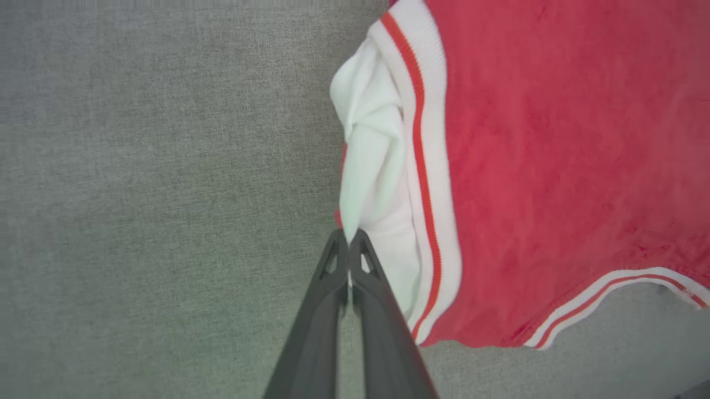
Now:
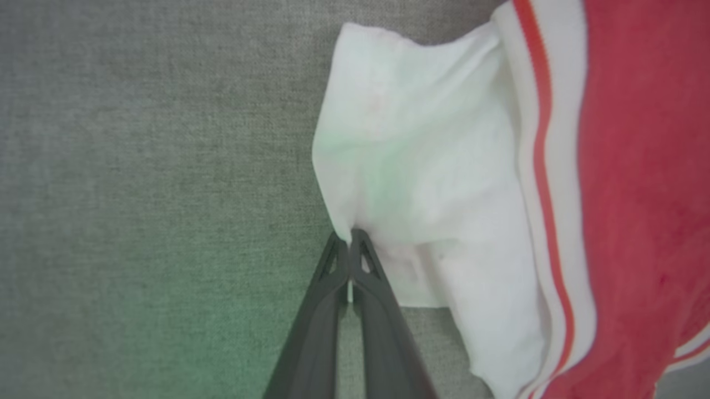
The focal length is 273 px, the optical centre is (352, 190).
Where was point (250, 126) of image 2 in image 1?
[156, 201]
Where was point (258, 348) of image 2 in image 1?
[179, 363]
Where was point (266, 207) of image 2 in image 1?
[173, 257]
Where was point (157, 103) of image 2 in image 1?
[91, 195]
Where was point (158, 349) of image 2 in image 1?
[106, 370]
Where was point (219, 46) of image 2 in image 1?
[130, 152]
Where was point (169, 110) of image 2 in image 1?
[99, 198]
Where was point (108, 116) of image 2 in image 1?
[59, 208]
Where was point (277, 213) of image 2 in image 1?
[181, 260]
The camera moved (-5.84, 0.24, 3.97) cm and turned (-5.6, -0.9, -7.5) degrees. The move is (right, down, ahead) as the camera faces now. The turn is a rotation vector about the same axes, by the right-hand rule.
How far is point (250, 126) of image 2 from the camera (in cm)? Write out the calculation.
In image 1: (156, 201)
Lens distortion: small
Corrected for the turn = (156, 201) rotated by (5.6, 0.9, 7.5) degrees = (163, 149)
Parallax in x = 163 - 250 = -87 px
Pixels from centre = 163 - 352 = -189 px
Depth = (focal length × move right - pixels from centre × move ahead) / parallax = (273 × (-5.84) - (-189) × 3.97) / (-87) = (-1594.32 - (-750.33)) / (-87) = -843.99 / (-87) = 9.7 cm
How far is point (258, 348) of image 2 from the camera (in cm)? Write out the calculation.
In image 1: (179, 363)
Lens distortion: small
Corrected for the turn = (179, 363) rotated by (5.6, 0.9, 7.5) degrees = (175, 304)
Parallax in x = 175 - 258 = -83 px
Pixels from centre = 175 - 352 = -177 px
Depth = (focal length × move right - pixels from centre × move ahead) / parallax = (273 × (-5.84) - (-177) × 3.97) / (-83) = (-1594.32 - (-702.69)) / (-83) = -891.63 / (-83) = 10.7 cm
